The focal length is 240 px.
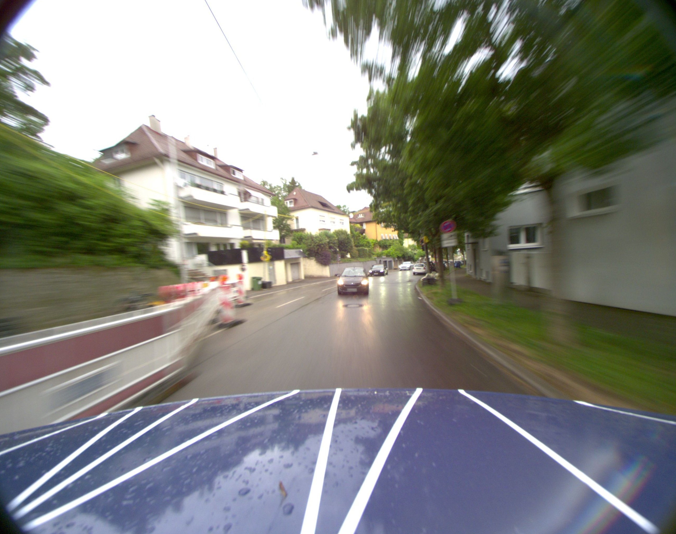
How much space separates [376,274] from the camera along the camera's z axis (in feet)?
99.2

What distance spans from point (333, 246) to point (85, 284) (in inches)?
1037

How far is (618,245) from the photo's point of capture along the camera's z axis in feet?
19.1

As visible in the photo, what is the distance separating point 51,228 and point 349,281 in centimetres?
1153

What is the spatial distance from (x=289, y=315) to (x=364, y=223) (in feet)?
181

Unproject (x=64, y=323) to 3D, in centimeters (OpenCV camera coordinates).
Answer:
(-886, 182, 778)

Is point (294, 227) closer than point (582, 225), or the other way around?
point (582, 225)

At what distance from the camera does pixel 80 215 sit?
29.2 feet

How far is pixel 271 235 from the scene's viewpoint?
26.7 metres

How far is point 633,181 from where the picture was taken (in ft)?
17.9

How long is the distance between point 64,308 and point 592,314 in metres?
15.8

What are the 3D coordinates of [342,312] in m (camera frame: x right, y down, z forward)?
(0.17, 1.59, 8.33)

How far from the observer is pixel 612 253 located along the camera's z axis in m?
5.99

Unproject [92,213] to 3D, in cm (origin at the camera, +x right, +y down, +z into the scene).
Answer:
(-909, -199, 893)

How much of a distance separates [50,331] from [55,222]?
3553 mm

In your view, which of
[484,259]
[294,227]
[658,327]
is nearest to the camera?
[658,327]

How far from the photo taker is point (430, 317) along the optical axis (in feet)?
24.7

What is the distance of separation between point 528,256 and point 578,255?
3869 mm

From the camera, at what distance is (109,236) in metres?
9.55

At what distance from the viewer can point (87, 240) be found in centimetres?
885

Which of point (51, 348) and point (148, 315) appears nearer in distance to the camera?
point (51, 348)

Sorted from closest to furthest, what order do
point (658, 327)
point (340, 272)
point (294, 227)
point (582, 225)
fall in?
point (658, 327) < point (582, 225) < point (340, 272) < point (294, 227)
